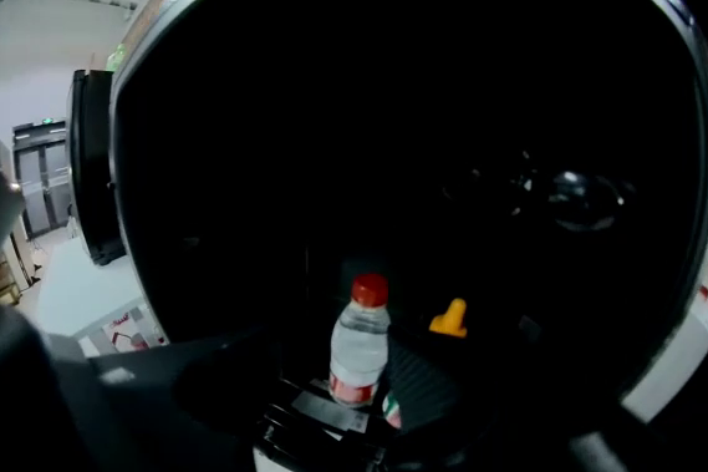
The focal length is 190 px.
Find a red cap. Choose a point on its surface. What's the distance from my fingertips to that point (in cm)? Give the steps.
Where the fingertips would meet: at (319, 327), depth ≈ 10.7 cm
Red cap: at (371, 289), depth ≈ 14.6 cm
Ahead = object depth - fingertip depth = 14.6 - 10.7 = 3.9 cm
Right of the fingertips ≈ 3.9 cm
Down from the fingertips ≈ -1.3 cm
Total distance = √(ahead² + right² + down²) = √(3.9² + 3.9² + (-1.3)²) = 5.7 cm
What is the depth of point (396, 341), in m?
0.075
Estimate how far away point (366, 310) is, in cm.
15.6
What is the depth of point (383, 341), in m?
0.154
